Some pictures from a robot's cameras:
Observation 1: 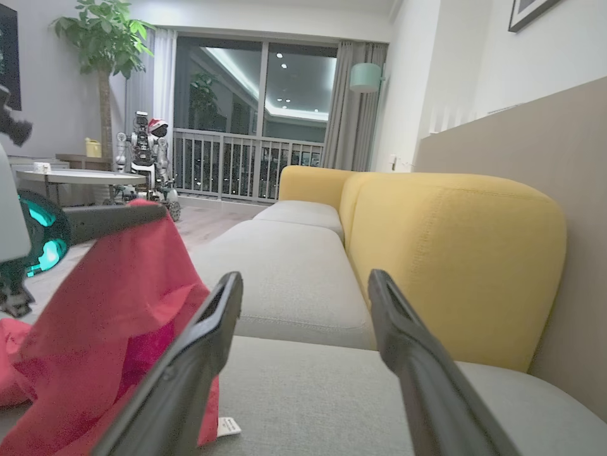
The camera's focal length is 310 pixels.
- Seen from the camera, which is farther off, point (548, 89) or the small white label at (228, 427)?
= point (548, 89)
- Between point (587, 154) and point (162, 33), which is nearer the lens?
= point (587, 154)
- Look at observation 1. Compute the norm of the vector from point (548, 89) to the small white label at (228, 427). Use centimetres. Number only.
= 145.4
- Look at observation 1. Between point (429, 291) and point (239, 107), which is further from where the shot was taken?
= point (239, 107)
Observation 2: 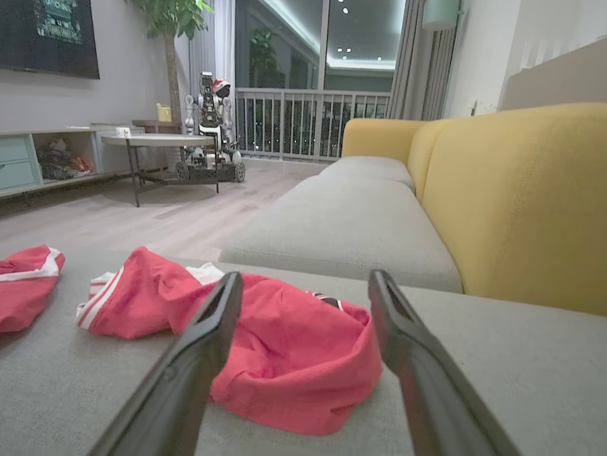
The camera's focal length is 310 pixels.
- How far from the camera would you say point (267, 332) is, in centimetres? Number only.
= 26.9
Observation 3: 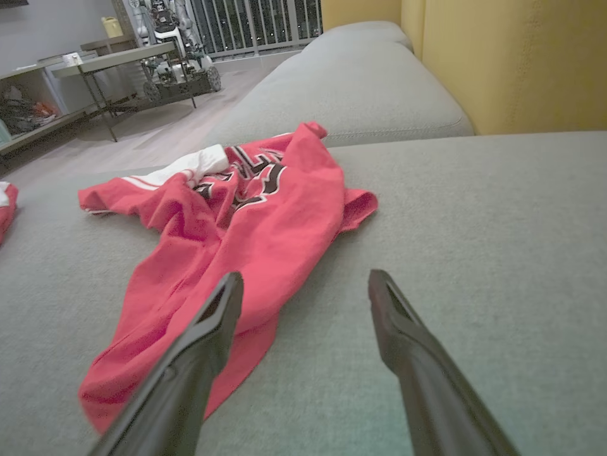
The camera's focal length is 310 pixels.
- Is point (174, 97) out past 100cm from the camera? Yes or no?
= yes
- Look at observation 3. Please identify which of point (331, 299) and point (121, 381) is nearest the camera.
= point (121, 381)
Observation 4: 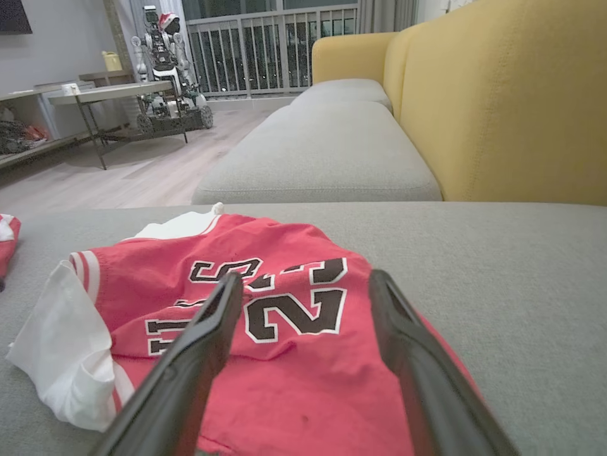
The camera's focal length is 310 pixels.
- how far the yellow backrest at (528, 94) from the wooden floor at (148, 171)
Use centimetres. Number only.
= 198.1
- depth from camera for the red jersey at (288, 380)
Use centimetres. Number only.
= 20.5
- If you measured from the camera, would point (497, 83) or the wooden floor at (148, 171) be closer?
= point (497, 83)
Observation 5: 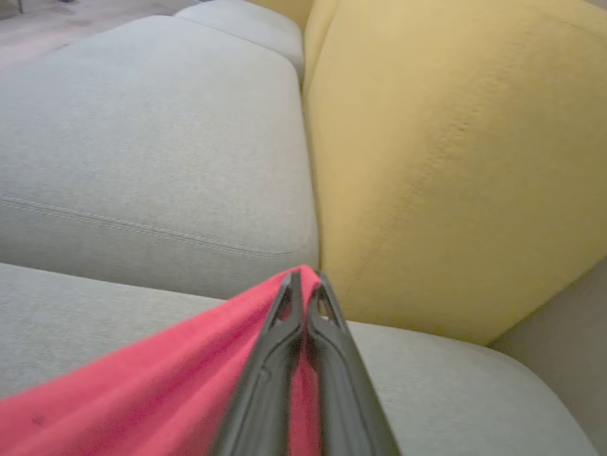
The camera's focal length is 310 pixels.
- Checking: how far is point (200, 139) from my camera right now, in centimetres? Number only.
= 48.2
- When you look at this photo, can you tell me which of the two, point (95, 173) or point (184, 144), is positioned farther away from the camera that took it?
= point (184, 144)
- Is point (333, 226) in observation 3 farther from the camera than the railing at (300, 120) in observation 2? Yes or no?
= no
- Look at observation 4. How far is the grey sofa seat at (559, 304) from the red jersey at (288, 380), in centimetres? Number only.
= 23.7
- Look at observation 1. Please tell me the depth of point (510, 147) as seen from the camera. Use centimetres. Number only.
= 87.3
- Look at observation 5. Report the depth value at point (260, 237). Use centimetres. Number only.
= 38.3
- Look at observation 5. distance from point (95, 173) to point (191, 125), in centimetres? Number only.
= 17.8
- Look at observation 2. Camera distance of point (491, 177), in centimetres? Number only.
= 65.0
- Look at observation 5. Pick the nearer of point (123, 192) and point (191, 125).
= point (123, 192)
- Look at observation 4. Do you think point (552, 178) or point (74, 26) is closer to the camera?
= point (552, 178)
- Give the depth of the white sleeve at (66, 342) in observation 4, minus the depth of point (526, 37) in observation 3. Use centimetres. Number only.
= -25.3
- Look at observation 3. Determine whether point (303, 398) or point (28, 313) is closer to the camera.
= point (303, 398)
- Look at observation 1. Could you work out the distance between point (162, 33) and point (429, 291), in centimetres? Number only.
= 443.6
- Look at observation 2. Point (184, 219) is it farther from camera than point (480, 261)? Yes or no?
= yes
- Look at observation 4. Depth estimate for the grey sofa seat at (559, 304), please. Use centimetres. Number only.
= 25.7
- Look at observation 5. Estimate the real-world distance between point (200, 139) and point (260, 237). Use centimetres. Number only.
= 20.4
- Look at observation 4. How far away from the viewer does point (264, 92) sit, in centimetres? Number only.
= 400.5
